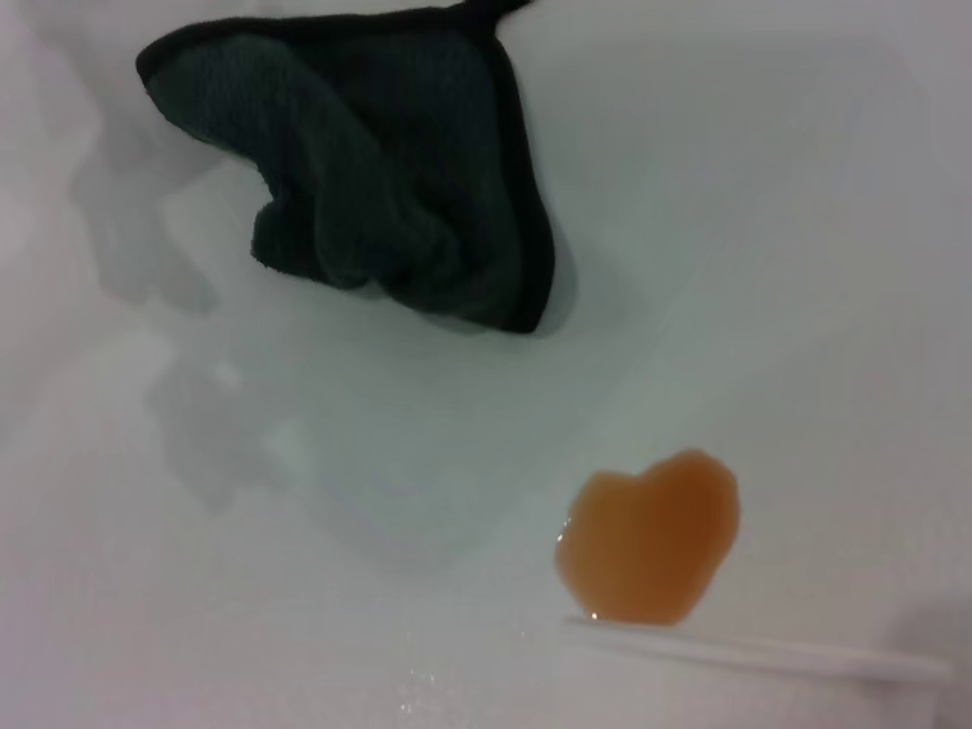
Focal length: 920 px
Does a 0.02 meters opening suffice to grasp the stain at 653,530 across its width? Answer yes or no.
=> No
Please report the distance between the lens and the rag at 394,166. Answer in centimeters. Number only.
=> 25.6
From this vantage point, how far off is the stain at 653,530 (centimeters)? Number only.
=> 22.7
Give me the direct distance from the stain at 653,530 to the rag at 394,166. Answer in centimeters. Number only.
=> 12.1
